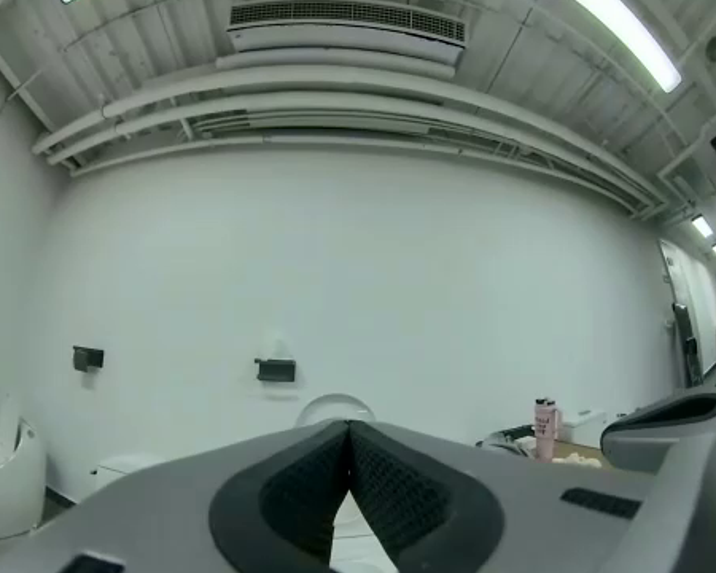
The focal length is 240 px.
Between the point at x=220, y=371 and the point at x=206, y=430, what's the distance? I need it in millimetres. Just the number. 294
please estimate depth for the point at x=206, y=430
I need it in millimetres. Just the number. 878
Distance, the point at x=272, y=392 to the point at x=517, y=226? I need it in millimetres. Just the number. 1859
What's the depth to the point at x=272, y=392? I need it in millimetres. Just the number. 988
How far does the point at x=171, y=336 sit from the point at x=177, y=239? I need it in millimetres. Just the number. 577
